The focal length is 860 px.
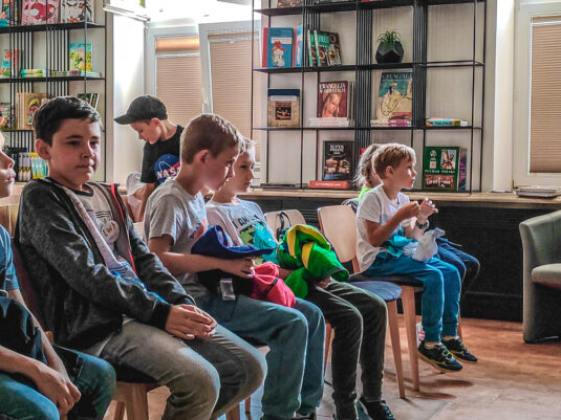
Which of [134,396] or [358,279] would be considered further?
[358,279]

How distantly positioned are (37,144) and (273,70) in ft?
13.2

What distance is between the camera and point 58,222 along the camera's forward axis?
2.06m

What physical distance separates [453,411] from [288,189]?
3.05 meters

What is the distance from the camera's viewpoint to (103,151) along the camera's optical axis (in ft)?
23.3

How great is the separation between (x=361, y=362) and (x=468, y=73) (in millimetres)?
3119

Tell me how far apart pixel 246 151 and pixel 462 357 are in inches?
68.4

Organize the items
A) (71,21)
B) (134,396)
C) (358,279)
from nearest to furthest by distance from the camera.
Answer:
(134,396), (358,279), (71,21)

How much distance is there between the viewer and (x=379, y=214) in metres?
3.64

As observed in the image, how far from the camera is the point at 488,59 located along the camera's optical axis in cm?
545

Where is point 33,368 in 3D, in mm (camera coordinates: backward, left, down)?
(-1745, 484, 313)

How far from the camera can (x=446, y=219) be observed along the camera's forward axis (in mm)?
5366

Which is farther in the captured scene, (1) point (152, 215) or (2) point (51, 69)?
(2) point (51, 69)

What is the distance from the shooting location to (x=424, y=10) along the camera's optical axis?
5.67 meters

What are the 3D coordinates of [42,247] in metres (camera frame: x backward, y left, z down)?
(-2.06, 0.54, 0.09)

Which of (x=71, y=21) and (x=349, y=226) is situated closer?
(x=349, y=226)

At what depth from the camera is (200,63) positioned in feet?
22.7

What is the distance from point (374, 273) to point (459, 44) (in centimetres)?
250

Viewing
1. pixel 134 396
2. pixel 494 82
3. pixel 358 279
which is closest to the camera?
pixel 134 396

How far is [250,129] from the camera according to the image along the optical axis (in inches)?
261

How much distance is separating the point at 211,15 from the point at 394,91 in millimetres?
1856

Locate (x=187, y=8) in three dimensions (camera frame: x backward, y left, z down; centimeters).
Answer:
(-703, 73, -159)

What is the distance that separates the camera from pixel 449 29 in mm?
5609
